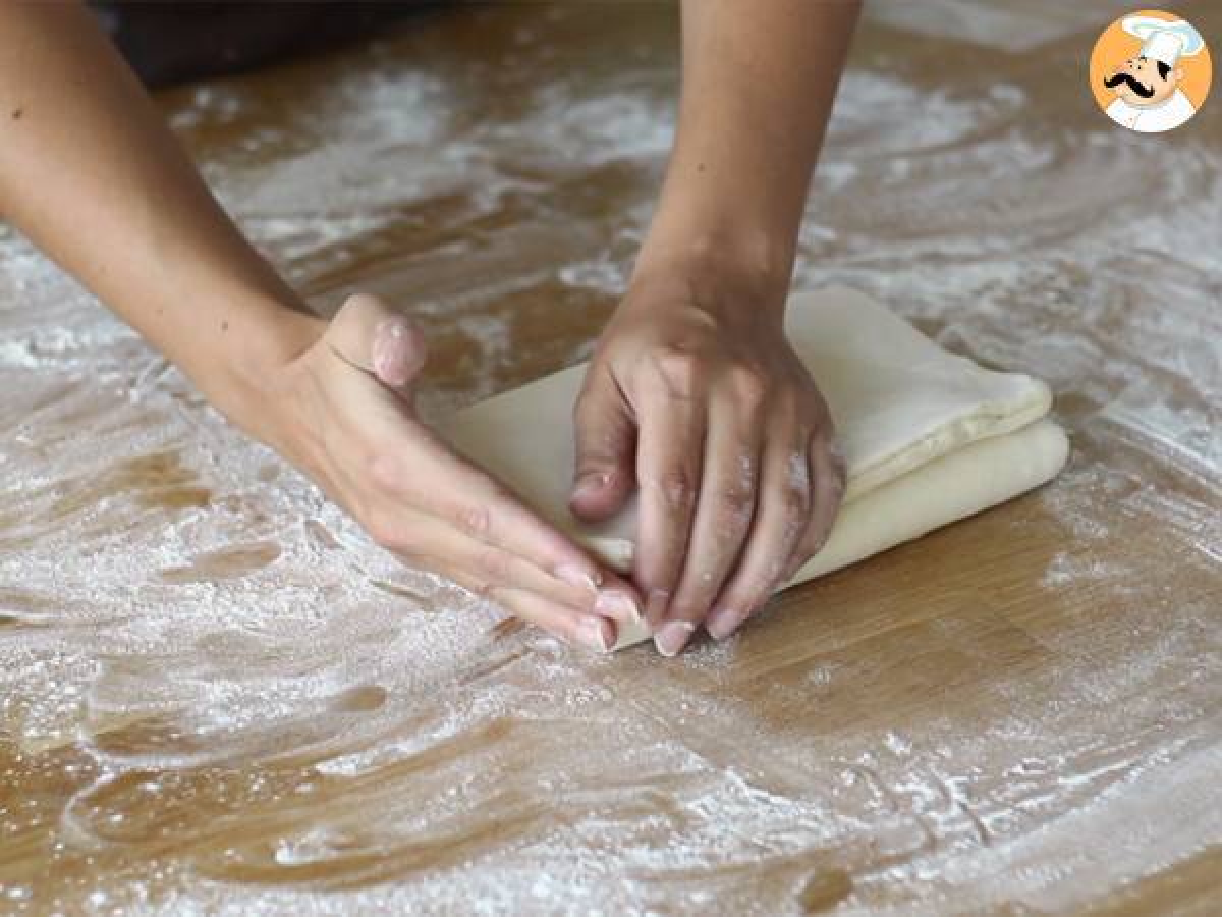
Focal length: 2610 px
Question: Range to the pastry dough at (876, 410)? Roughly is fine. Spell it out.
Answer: one hundred eighteen centimetres

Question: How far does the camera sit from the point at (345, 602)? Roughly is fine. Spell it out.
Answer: one hundred sixteen centimetres

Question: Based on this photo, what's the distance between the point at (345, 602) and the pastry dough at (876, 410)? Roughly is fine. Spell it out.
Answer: twenty-five centimetres

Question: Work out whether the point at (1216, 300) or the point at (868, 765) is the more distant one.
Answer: the point at (1216, 300)

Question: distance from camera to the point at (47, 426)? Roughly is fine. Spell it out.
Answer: one hundred thirty-one centimetres

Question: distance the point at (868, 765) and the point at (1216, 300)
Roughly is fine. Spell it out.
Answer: forty-five centimetres

